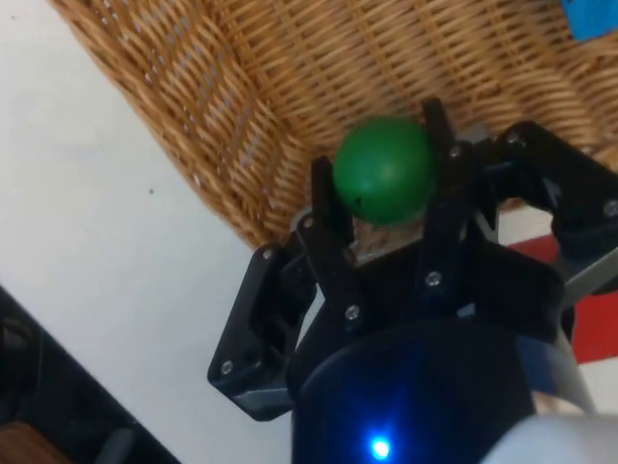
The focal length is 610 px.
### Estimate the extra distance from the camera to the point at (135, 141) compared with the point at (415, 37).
~8.2 cm.

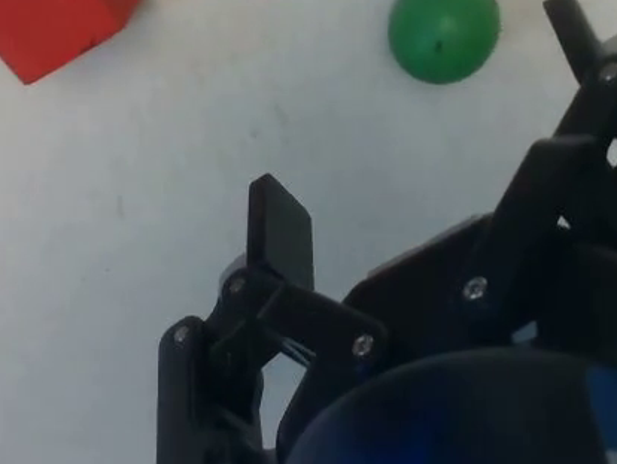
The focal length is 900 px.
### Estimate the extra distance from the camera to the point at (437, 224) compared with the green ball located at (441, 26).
~10.8 cm.

